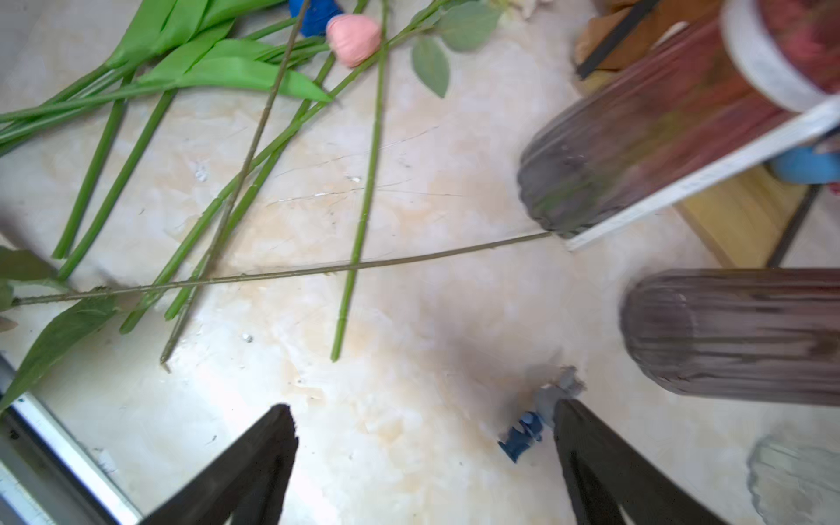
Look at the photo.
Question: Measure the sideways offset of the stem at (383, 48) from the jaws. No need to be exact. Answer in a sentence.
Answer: The off-center distance of the stem at (383, 48) from the gripper centerline is 4 cm left.

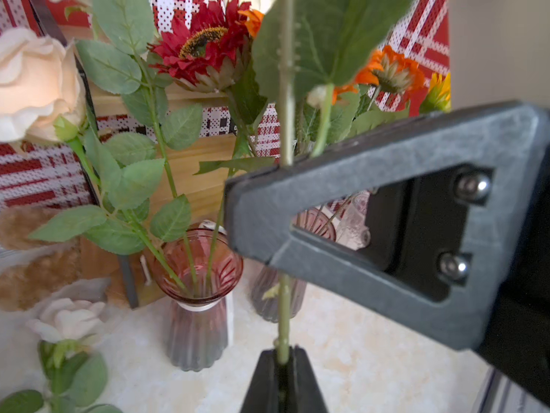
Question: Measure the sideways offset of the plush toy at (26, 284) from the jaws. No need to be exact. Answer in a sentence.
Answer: The off-center distance of the plush toy at (26, 284) from the gripper centerline is 35 cm left.

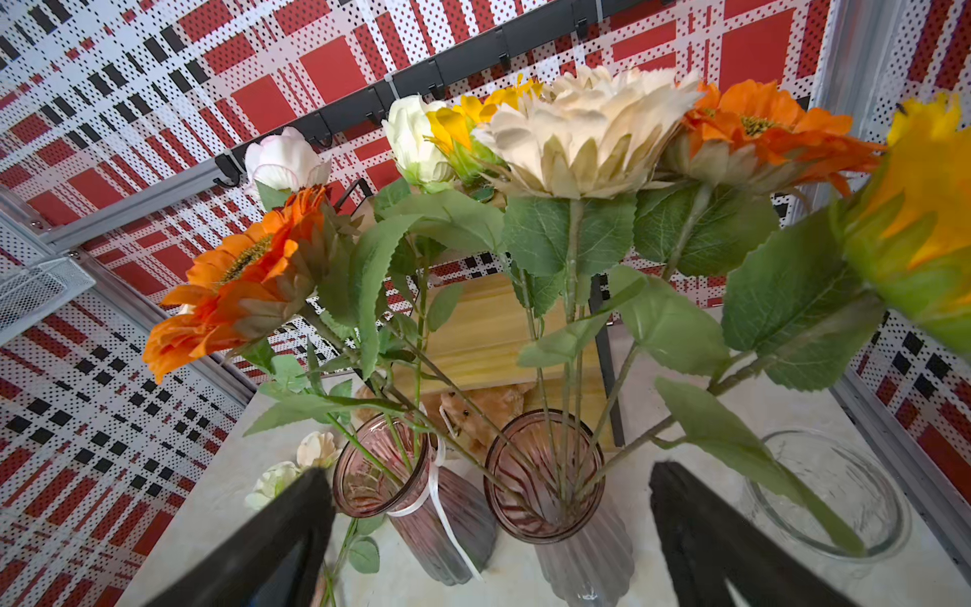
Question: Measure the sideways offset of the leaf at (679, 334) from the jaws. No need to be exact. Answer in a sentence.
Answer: The off-center distance of the leaf at (679, 334) from the gripper centerline is 9 cm right.

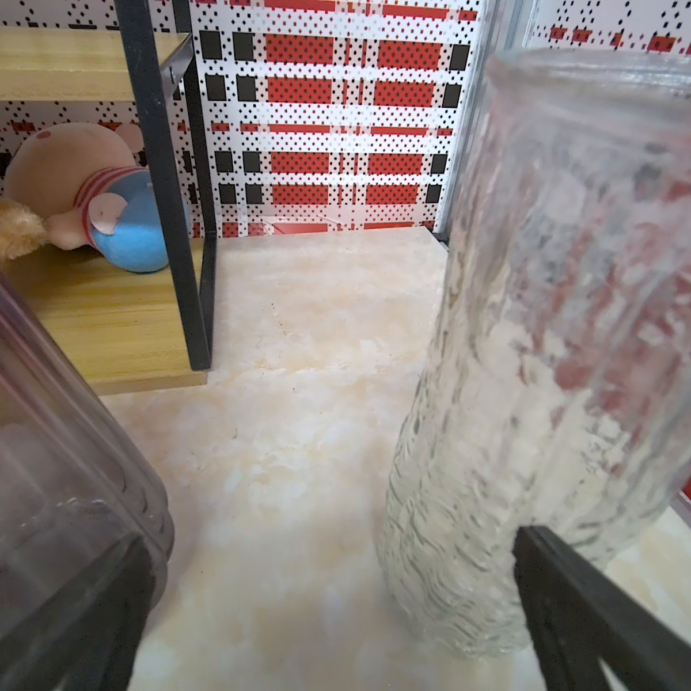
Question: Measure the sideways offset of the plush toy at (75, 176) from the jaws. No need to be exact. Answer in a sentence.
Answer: The off-center distance of the plush toy at (75, 176) from the gripper centerline is 22 cm left.

